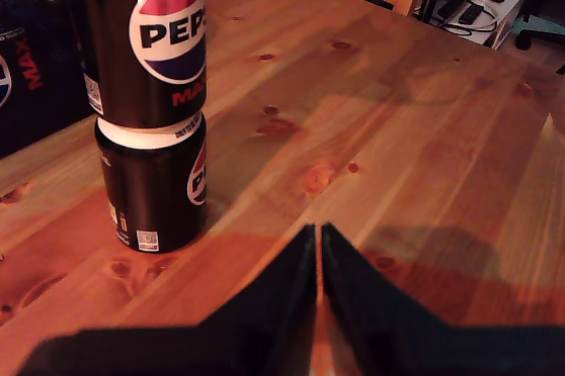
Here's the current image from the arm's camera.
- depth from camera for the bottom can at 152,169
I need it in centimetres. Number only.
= 27
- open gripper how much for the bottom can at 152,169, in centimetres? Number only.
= 6
